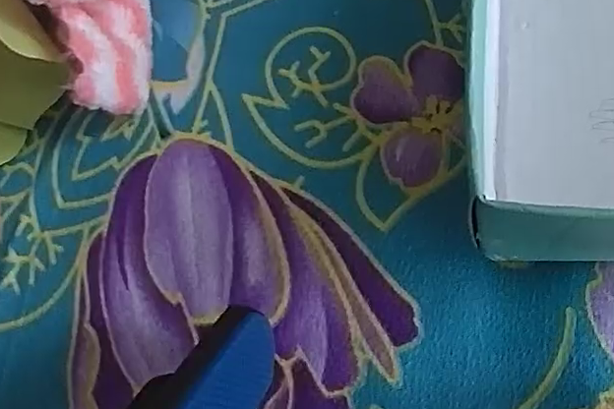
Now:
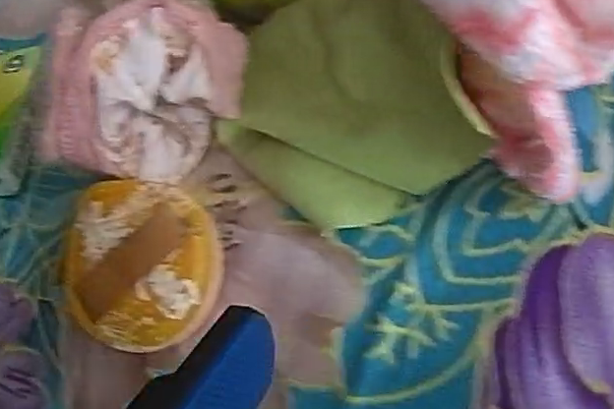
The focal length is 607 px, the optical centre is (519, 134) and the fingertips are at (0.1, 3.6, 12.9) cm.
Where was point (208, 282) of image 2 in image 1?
out of view
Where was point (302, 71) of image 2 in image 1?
out of view
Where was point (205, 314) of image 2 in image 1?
out of view
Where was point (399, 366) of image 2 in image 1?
[21, 293]
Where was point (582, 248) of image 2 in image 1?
[163, 157]
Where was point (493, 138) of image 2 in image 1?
[54, 61]
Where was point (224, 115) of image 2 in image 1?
out of view
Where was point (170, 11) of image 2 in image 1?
out of view
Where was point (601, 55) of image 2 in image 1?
out of view
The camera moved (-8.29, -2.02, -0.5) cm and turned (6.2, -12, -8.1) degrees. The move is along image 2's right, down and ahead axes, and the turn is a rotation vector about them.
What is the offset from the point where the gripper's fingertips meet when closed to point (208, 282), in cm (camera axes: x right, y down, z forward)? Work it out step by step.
In image 1: out of view, so can't triangulate
Depth by eye ~ 14.6 cm
Right of the camera ~ -8.5 cm
Down from the camera ~ 4.0 cm
Offset = (right, down, depth) - fingertips = (-8.5, 4.0, 14.6) - (0.1, 3.6, 12.9) = (-8.6, 0.4, 1.7) cm
Between the fingers? no
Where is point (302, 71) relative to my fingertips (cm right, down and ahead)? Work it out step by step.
In image 1: out of view, so can't triangulate
Depth by eye ~ 18.1 cm
Right of the camera ~ -6.8 cm
Down from the camera ~ -2.0 cm
Offset = (right, down, depth) - fingertips = (-6.8, -2.0, 18.1) - (0.1, 3.6, 12.9) = (-6.9, -5.6, 5.2) cm
Between the fingers? no
